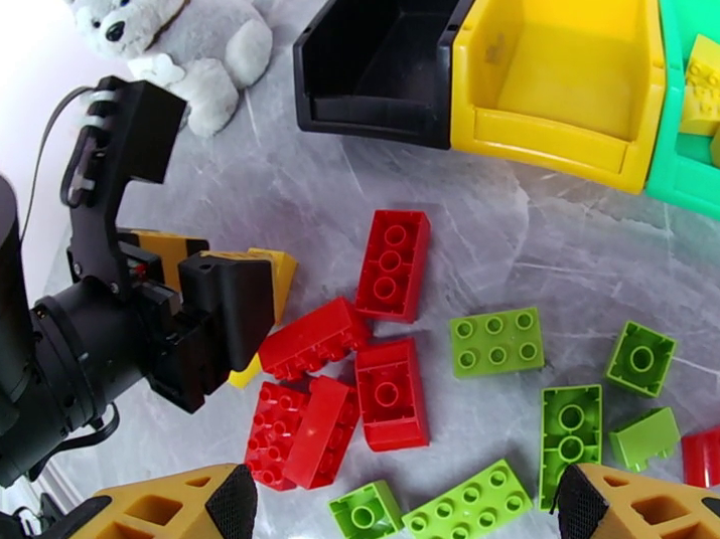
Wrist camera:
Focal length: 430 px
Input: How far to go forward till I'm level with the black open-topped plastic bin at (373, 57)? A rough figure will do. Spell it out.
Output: thirty-three centimetres
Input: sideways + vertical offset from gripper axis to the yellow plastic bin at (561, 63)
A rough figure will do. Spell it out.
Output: right: twelve centimetres, then up: ten centimetres
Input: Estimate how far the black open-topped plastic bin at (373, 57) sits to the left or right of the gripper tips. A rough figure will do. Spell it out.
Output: left: three centimetres
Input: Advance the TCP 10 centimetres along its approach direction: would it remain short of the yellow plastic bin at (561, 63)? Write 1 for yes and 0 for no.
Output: 1
